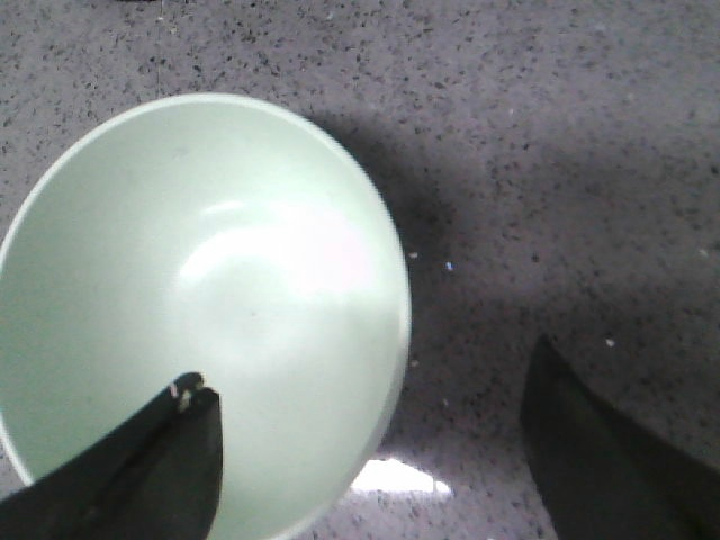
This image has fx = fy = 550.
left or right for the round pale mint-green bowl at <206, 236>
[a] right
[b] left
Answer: b
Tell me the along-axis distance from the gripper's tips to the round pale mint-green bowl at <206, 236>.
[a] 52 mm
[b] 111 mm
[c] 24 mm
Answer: b
